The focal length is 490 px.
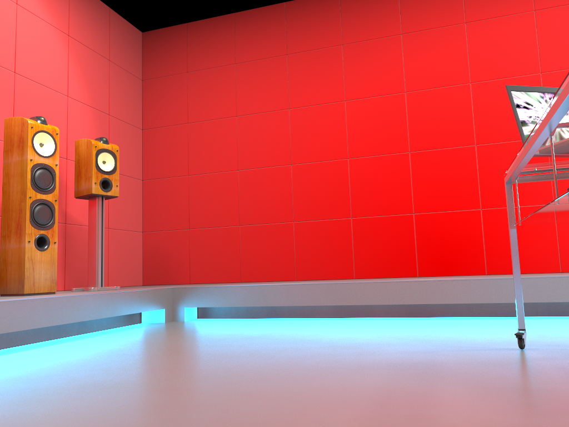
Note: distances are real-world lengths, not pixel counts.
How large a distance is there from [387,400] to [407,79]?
330cm

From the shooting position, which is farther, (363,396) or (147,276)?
(147,276)

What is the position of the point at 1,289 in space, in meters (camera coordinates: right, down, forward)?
(-1.61, 0.43, 2.80)

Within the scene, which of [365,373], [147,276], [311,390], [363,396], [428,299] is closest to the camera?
[363,396]

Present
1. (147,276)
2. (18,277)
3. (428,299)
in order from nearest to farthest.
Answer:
(18,277)
(428,299)
(147,276)

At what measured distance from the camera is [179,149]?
15.2 feet

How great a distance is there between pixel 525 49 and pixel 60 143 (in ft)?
11.9

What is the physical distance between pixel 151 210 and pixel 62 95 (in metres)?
1.32

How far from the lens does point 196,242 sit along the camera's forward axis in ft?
14.7

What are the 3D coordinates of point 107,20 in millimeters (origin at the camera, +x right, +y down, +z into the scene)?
(-1578, -1716, 4393)

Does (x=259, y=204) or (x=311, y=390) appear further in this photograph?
(x=259, y=204)

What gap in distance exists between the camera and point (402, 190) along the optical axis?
3958 millimetres

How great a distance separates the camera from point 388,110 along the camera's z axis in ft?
13.3

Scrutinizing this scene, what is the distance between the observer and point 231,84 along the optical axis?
179 inches

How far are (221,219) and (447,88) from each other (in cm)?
220

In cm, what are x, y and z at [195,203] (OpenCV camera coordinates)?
(-82, -9, 453)

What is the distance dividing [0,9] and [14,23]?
13 cm

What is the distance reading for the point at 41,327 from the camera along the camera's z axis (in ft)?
8.01

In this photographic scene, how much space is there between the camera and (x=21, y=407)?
1.30 meters

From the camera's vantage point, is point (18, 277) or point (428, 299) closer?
point (18, 277)

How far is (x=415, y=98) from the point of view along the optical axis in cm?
400

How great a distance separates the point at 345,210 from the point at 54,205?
7.22 feet

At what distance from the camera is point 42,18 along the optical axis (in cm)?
366
